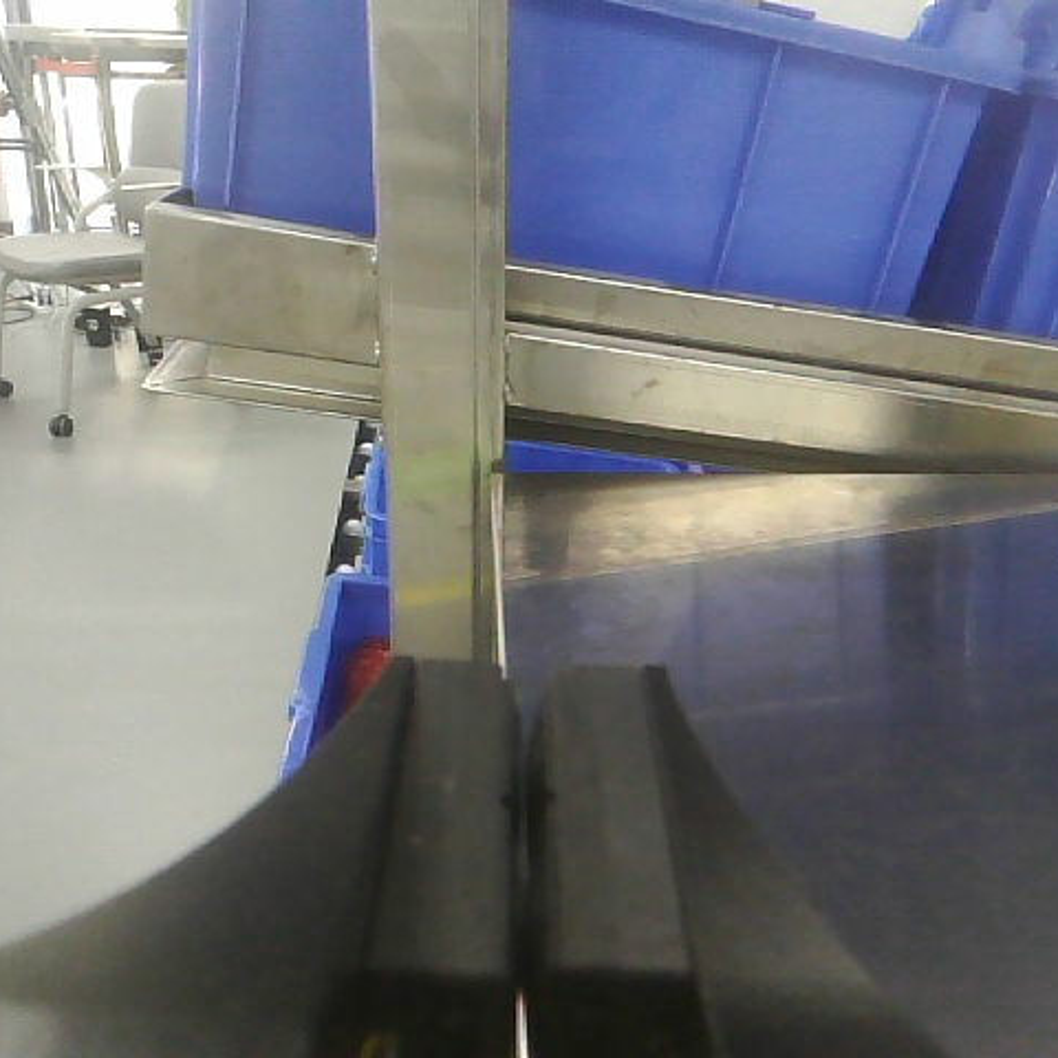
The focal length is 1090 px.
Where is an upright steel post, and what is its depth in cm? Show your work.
Location: (439, 331)
Opposite edges: (380, 330), (505, 330)
Size in the image = 505 - 380 = 125 px
Actual size ≈ 6.4 cm
Distance from the camera = focal length * actual size / size in the image = 1090 * 6.4 / 125 = 55.8 cm
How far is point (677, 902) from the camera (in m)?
0.076
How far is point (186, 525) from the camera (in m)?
2.434
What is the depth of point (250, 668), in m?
1.927
